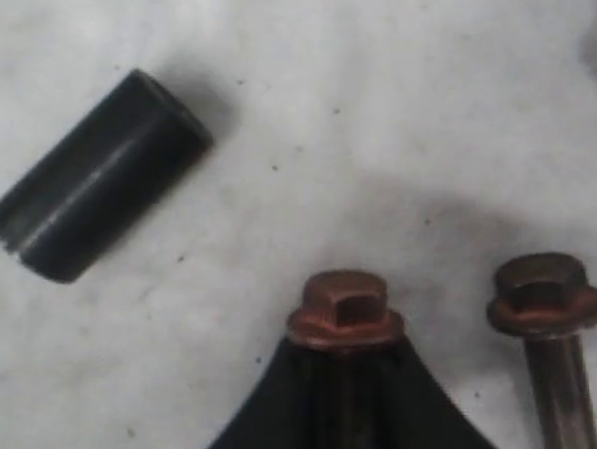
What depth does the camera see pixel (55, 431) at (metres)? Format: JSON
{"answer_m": 0.123}
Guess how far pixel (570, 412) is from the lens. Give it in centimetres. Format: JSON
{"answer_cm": 11.8}
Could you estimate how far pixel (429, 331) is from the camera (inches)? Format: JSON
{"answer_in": 4.9}
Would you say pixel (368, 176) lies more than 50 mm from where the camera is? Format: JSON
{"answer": true}
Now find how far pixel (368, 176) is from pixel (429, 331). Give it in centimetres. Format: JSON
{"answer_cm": 3.2}
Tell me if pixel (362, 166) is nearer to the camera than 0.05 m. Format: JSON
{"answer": false}
